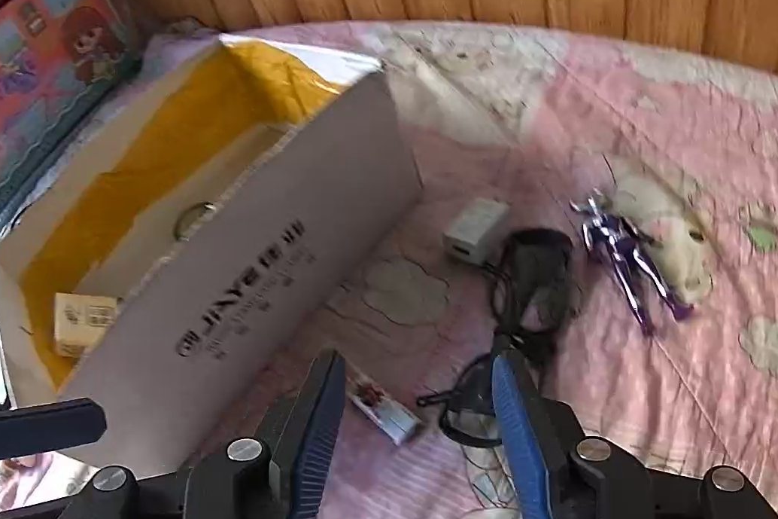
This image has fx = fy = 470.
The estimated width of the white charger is 34 mm.
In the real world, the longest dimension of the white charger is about 54 mm.
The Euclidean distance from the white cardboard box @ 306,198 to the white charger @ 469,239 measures 111 mm.
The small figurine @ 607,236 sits 291 mm from the camera.
